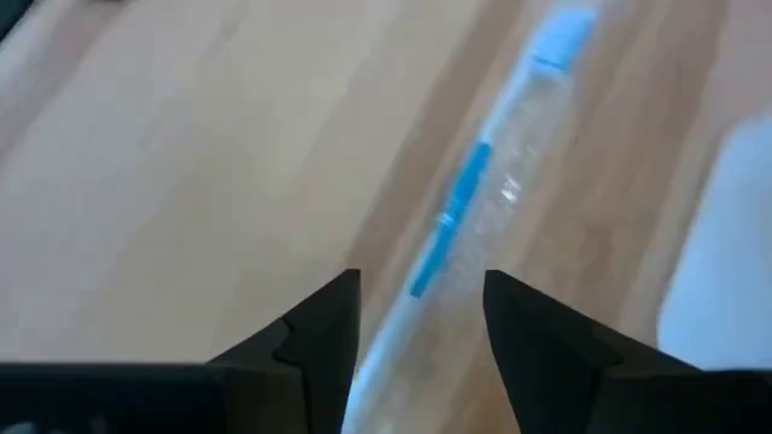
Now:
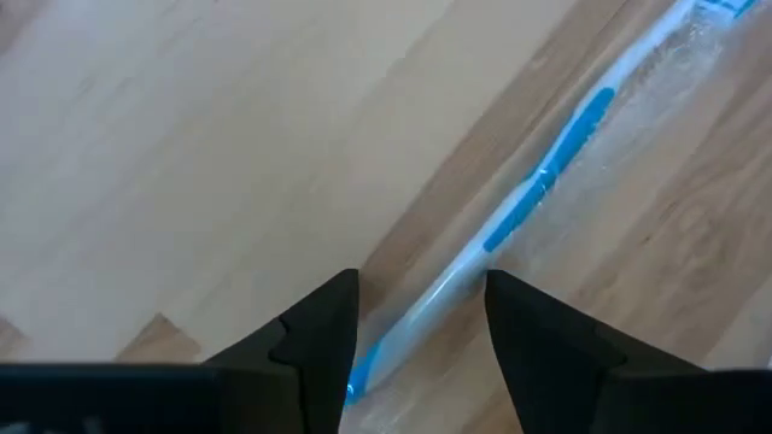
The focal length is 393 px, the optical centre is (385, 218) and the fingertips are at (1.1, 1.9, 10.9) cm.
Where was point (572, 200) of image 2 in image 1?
[478, 231]
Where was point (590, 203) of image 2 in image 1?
[492, 230]
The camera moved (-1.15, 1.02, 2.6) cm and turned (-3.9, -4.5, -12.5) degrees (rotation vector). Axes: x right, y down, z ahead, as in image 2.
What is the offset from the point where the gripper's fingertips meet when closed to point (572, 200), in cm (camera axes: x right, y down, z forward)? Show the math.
In image 1: (478, 231)
Lens distortion: small
Without the rotation = (478, 231) rotated by (3.9, 4.5, 12.5) degrees = (509, 228)
Disparity in x = 509 - 572 = -63 px
Pixels from centre = 509 - 385 = 124 px
Depth = (focal length × move right - pixels from centre × move ahead) / disparity = (393 × (-1.15) - 124 × 2.6) / (-63) = (-451.95 - 322.4) / (-63) = -774.35 / (-63) = 12.3 cm
Right of the camera = (x - centre x) × depth / focal length = (572 - 385) × 12.3 / 393 = 5.9 cm
Down from the camera = (y - centre y) × depth / focal length = (200 - 218) × 12.3 / 393 = -0.6 cm
Offset = (right, down, depth) - fingertips = (5.9, -0.6, 12.3) - (1.1, 1.9, 10.9) = (4.8, -2.5, 1.4) cm
Between the fingers? no
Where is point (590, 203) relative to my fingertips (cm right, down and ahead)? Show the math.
In image 1: (492, 230)
Lens distortion: small
Without the rotation = (492, 230) rotated by (3.9, 4.5, 12.5) degrees = (523, 230)
Disparity in x = 523 - 590 = -67 px
Pixels from centre = 523 - 385 = 138 px
Depth = (focal length × move right - pixels from centre × move ahead) / disparity = (393 × (-1.15) - 138 × 2.6) / (-67) = (-451.95 - 358.8) / (-67) = -810.75 / (-67) = 12.1 cm
Right of the camera = (x - centre x) × depth / focal length = (590 - 385) × 12.1 / 393 = 6.3 cm
Down from the camera = (y - centre y) × depth / focal length = (203 - 218) × 12.1 / 393 = -0.5 cm
Offset = (right, down, depth) - fingertips = (6.3, -0.5, 12.1) - (1.1, 1.9, 10.9) = (5.2, -2.4, 1.2) cm
Between the fingers? no
